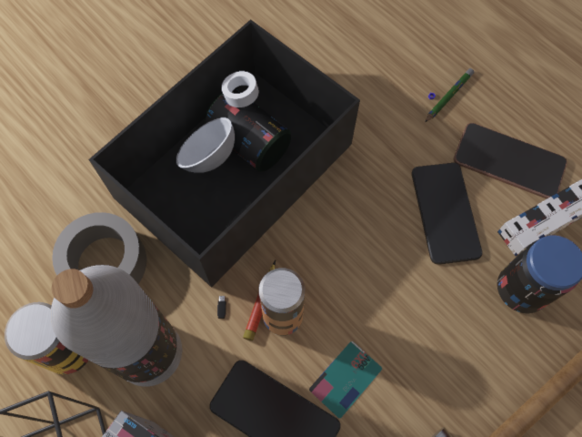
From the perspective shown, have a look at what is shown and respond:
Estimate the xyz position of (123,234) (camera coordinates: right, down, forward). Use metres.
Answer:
(-0.224, 0.021, 0.807)

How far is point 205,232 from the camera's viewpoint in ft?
2.81

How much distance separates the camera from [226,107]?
84.9cm

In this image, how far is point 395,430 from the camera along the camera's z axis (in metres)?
0.76

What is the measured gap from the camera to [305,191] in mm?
883

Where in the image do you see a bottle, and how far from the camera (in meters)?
[114,324], 0.552 meters

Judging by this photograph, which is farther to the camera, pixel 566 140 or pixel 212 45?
pixel 212 45

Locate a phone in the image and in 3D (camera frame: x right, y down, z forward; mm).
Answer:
(446,214), at (221, -6, 863)

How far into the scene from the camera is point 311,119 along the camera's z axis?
928 mm

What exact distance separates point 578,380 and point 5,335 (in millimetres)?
693

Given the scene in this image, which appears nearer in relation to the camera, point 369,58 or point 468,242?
point 468,242

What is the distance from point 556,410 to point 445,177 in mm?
342

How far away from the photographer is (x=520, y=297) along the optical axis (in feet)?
2.53

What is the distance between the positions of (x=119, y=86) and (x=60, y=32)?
152mm

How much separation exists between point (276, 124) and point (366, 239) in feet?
0.68

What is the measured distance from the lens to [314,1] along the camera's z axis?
1.02 meters

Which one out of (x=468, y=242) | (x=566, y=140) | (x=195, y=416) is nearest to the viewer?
(x=195, y=416)

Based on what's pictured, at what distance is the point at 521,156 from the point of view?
35.40 inches

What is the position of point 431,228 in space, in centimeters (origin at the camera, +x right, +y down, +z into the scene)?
(19.8, 1.5, 85.4)
